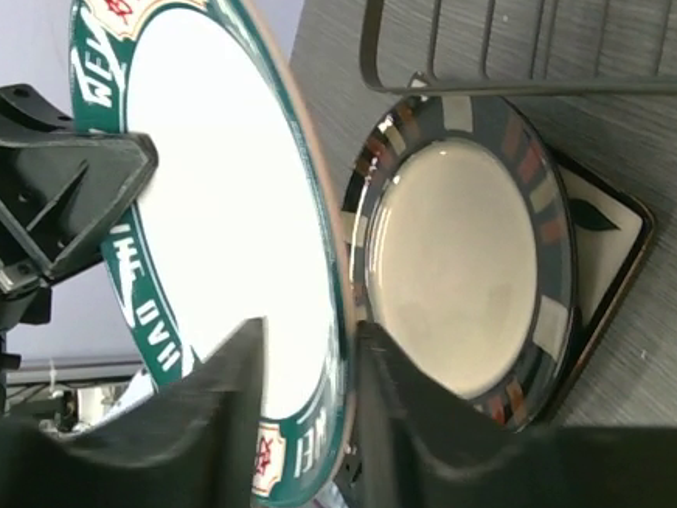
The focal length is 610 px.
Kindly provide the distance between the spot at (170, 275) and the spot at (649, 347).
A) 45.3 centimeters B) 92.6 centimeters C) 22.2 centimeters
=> C
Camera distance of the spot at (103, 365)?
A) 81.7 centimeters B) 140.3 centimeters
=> A
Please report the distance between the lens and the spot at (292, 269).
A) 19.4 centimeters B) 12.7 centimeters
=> A
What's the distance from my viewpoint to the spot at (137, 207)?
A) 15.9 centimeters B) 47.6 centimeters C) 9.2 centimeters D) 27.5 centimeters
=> D
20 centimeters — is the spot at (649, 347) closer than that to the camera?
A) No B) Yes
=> A
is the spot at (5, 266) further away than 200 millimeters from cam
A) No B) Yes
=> B
